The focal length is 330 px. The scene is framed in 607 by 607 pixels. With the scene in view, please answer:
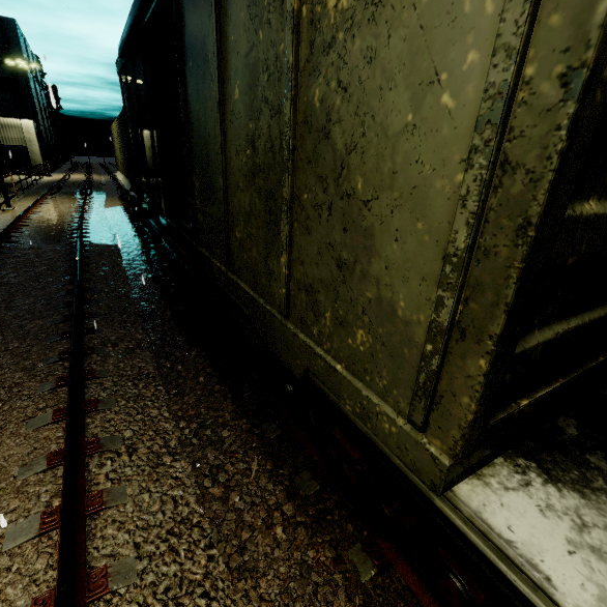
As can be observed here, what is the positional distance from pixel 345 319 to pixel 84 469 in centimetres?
300

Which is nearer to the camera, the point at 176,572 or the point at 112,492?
the point at 176,572

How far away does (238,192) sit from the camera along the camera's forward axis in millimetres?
3052

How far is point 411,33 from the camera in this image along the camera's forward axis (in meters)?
1.29

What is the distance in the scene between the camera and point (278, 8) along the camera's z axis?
204 centimetres

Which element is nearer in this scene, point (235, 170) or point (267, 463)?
point (235, 170)

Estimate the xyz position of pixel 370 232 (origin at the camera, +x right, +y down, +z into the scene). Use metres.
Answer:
(0.33, -0.35, 1.65)

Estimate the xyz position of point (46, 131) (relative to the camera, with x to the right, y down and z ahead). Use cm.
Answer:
(-3593, -2405, 4659)

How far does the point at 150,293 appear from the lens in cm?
738

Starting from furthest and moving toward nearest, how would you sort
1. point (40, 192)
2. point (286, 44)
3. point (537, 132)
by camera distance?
point (40, 192) > point (286, 44) > point (537, 132)

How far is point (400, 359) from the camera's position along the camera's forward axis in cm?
161

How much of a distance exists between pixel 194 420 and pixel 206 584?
177 cm

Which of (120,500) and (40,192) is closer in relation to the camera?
(120,500)

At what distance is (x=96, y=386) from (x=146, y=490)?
6.09ft

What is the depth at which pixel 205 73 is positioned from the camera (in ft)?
10.8

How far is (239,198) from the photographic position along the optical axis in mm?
3055

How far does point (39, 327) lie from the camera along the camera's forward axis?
18.5ft

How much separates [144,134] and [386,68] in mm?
7224

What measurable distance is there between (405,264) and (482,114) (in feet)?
2.01

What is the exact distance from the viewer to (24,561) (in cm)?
242

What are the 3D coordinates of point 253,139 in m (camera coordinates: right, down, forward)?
(-0.39, -1.28, 2.62)

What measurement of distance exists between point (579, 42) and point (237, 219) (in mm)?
2681

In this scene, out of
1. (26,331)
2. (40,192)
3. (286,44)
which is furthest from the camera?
(40,192)
